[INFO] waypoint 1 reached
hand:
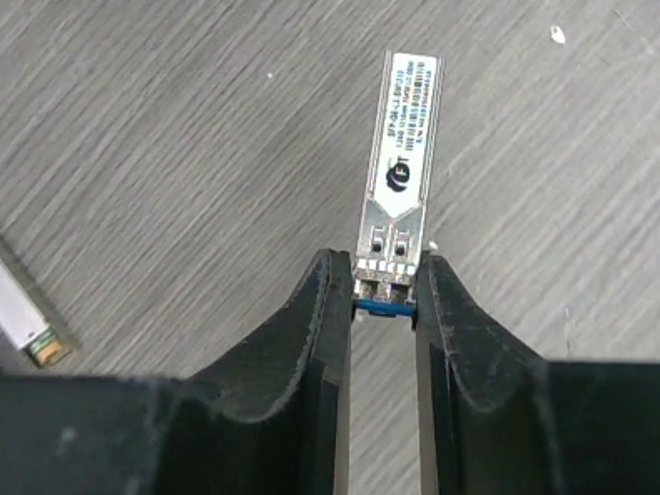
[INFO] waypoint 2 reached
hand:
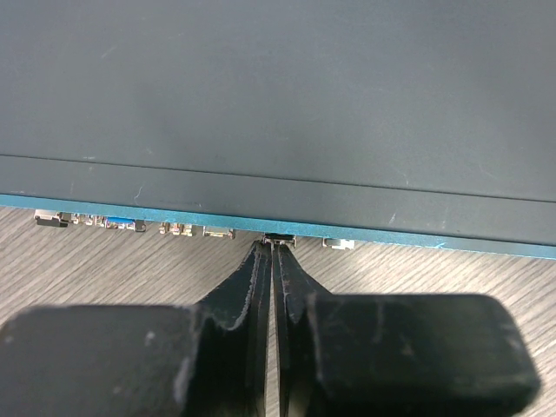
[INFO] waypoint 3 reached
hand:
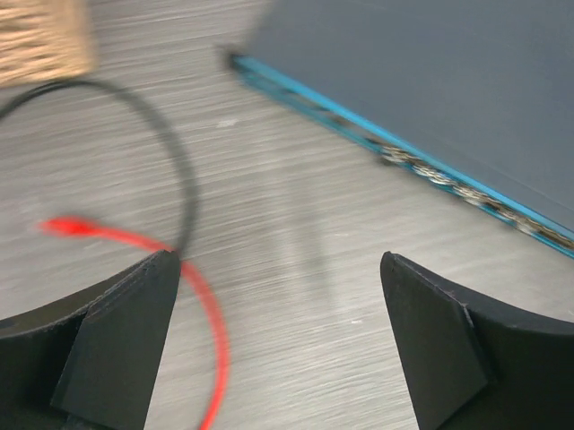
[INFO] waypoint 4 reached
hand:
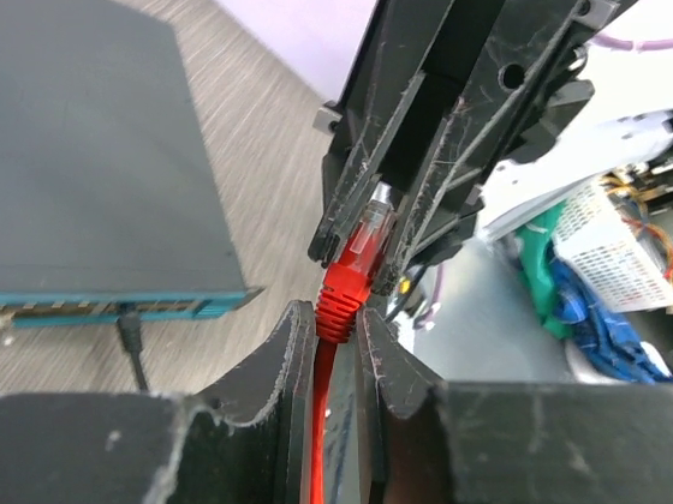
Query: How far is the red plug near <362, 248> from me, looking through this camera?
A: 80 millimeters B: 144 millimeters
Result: B
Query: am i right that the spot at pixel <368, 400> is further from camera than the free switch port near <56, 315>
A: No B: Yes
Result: A
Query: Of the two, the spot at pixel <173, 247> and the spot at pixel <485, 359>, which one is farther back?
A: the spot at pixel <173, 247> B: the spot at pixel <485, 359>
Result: B
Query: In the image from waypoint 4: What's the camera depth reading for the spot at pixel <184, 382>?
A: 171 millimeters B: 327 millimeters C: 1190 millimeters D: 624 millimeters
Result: B
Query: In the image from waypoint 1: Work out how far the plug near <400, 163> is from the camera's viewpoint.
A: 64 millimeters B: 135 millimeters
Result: B
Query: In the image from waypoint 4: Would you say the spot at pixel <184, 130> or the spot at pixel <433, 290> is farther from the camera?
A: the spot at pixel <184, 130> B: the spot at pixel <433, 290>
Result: B
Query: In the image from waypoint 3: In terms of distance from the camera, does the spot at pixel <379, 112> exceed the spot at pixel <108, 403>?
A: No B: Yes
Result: B
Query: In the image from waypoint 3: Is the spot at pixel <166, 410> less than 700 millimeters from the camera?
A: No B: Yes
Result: B
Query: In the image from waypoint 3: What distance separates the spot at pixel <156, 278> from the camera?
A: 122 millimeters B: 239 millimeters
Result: A
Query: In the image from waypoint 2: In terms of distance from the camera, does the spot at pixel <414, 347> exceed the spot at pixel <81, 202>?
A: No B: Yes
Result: A
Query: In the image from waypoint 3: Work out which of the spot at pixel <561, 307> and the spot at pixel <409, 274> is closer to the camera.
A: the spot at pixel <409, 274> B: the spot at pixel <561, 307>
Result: A
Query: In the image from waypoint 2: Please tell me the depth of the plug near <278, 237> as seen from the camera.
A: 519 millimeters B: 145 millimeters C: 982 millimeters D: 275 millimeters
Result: B
